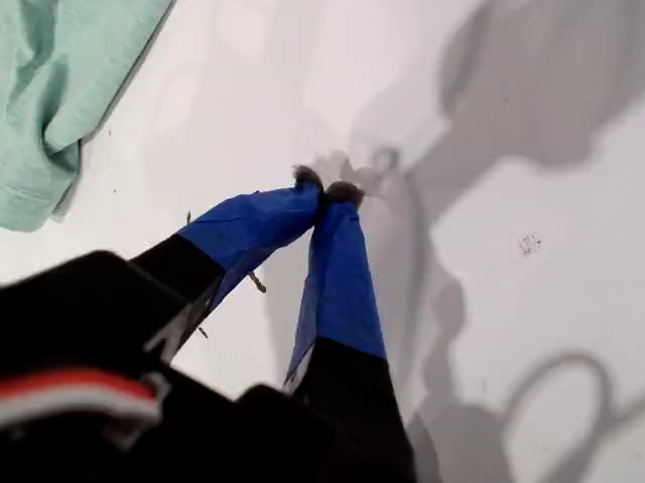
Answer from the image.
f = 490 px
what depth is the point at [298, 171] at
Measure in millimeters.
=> 205
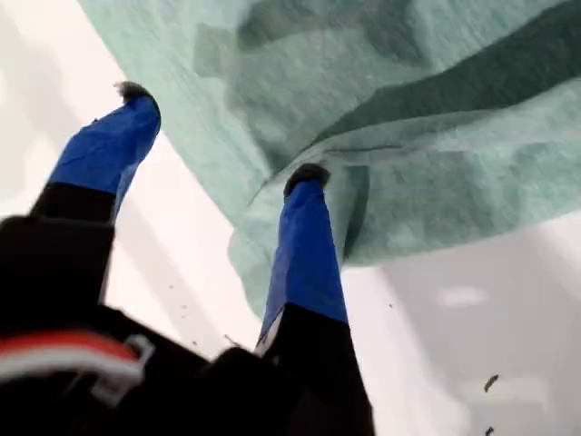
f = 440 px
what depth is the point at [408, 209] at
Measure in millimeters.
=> 172
